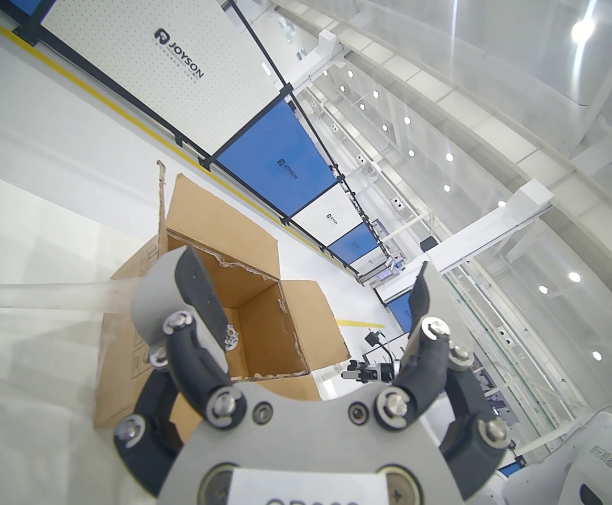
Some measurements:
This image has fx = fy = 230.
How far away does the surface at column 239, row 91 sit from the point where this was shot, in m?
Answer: 2.02
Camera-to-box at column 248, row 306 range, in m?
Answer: 0.60
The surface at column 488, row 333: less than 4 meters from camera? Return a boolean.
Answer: False
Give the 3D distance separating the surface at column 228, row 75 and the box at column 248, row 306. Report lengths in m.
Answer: 2.19
